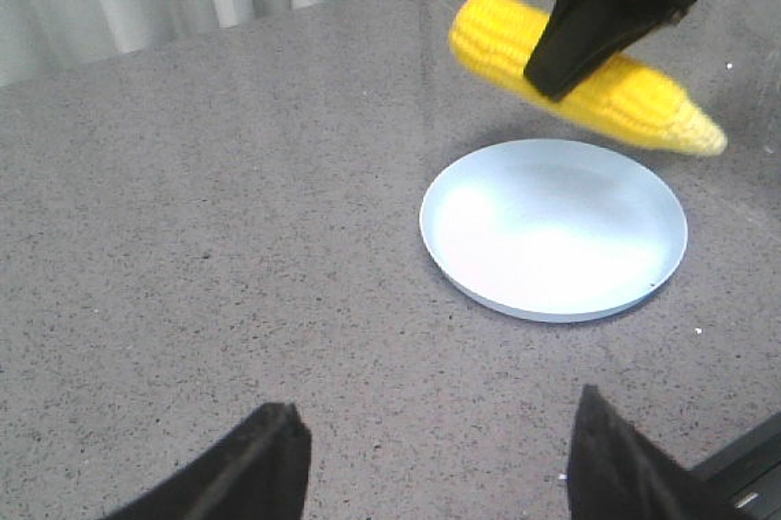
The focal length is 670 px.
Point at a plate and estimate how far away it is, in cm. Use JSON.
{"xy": [550, 229], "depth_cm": 47.9}
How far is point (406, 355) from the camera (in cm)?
41.0
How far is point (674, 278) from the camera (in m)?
0.446
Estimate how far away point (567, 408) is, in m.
0.380
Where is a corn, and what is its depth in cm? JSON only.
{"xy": [628, 101], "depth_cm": 38.7}
